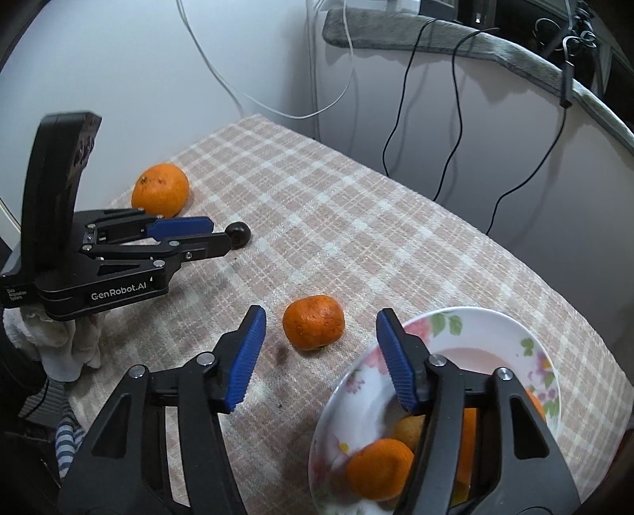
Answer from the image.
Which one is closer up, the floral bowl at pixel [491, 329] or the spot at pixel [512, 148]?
floral bowl at pixel [491, 329]

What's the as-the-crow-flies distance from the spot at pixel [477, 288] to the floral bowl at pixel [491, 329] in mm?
57

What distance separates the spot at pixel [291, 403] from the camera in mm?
137

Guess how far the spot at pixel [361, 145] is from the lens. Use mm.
479

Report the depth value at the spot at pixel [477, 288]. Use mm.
177

